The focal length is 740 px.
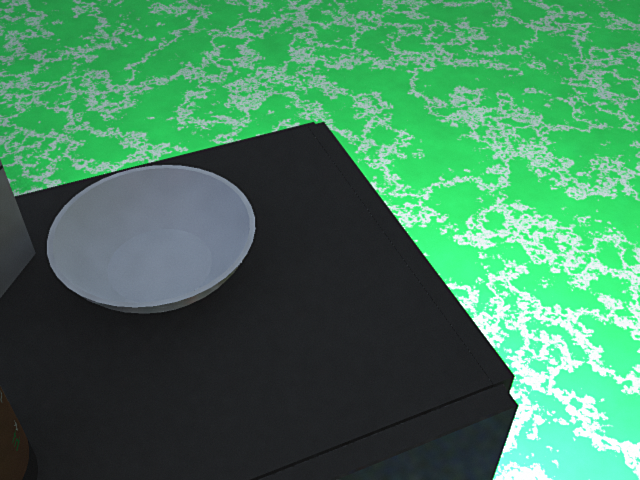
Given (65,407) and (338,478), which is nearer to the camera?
(338,478)

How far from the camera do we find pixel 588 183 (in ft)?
4.479

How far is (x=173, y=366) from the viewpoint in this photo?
0.374 m

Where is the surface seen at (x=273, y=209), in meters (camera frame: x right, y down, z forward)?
(-0.029, -0.019, 0.459)

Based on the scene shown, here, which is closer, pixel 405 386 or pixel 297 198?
pixel 405 386

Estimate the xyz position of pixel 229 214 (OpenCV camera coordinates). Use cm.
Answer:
(-5.2, -1.5, 42.6)

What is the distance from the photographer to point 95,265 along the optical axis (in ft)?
1.354

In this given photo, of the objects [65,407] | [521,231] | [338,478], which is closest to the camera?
[338,478]

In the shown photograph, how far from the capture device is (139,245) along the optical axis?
0.430 m

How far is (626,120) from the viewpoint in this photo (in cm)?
150.9

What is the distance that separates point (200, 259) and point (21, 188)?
104.5 centimetres

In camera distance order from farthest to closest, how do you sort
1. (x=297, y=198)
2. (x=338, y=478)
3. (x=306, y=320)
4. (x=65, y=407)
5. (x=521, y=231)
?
(x=521, y=231), (x=297, y=198), (x=306, y=320), (x=65, y=407), (x=338, y=478)

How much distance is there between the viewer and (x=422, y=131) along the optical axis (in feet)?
4.850

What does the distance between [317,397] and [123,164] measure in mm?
1123

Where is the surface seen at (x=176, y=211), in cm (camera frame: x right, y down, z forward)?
(-8.6, -1.7, 44.2)

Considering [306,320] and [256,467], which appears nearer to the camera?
[256,467]

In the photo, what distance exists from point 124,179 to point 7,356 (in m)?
0.119

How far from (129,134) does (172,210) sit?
1.082m

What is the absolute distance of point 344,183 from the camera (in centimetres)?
47.7

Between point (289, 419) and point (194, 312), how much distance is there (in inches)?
3.35

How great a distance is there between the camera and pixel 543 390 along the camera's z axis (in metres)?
1.040

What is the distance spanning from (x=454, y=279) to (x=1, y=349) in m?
0.895

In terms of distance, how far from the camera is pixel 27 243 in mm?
419
